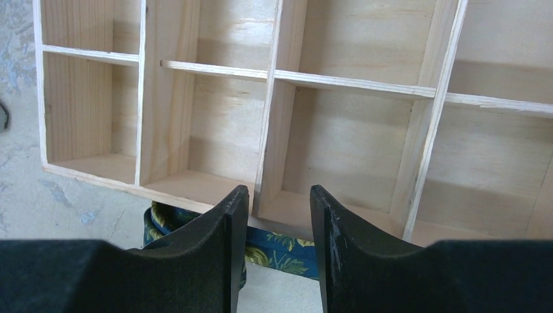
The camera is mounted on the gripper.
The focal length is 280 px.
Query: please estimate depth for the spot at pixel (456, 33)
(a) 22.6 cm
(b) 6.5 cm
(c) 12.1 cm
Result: c
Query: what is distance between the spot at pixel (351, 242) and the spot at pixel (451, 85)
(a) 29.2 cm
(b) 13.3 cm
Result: b
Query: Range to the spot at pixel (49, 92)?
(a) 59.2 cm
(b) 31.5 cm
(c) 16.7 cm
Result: c
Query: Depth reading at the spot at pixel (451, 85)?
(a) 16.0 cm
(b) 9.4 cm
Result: a
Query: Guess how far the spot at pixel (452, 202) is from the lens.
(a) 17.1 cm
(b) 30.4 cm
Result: a
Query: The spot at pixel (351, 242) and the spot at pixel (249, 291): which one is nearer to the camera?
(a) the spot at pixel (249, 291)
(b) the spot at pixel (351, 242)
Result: b
